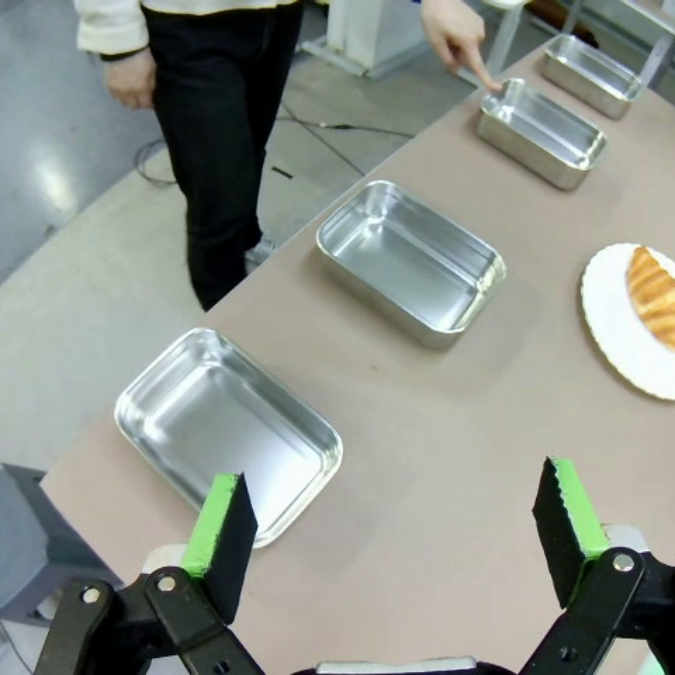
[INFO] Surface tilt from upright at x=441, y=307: 89 deg
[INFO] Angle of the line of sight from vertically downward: 26 deg
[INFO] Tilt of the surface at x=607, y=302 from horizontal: 7 deg
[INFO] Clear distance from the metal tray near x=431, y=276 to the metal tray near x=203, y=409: 4.9 inches
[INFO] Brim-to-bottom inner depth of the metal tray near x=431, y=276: 1.9 inches
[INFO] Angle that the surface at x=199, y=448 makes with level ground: 2 deg
